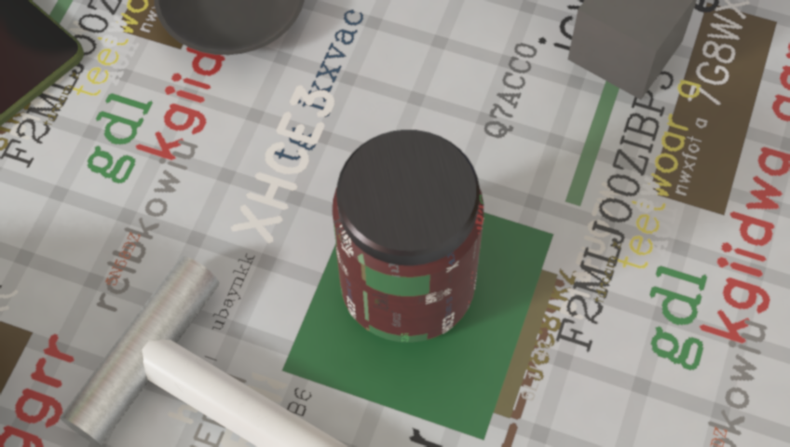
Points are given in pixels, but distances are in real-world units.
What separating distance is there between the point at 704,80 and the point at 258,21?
0.283 meters

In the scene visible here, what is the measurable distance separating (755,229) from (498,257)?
0.152m

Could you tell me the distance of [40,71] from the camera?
0.775m

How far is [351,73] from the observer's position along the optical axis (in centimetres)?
78.3

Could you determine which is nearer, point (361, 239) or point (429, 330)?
point (361, 239)

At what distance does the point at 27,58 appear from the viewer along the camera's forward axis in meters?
0.780

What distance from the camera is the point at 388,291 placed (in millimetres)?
635

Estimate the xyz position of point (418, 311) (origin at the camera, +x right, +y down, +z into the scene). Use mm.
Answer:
(12, 46, 657)

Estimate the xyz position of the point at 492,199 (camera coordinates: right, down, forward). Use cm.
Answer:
(5.8, -1.4, 74.2)

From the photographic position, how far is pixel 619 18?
0.735 meters

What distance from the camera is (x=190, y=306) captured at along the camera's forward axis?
2.266 feet

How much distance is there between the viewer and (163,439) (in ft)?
2.227

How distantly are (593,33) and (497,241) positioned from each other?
0.455ft

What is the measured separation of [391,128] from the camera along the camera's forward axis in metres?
0.765

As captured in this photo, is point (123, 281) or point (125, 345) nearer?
point (125, 345)

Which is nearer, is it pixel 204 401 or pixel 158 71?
pixel 204 401

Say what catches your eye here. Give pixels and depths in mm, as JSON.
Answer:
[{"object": "cube", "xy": [629, 39], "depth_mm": 731}, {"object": "jar", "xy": [408, 234], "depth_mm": 604}]

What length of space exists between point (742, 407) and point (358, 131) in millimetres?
276
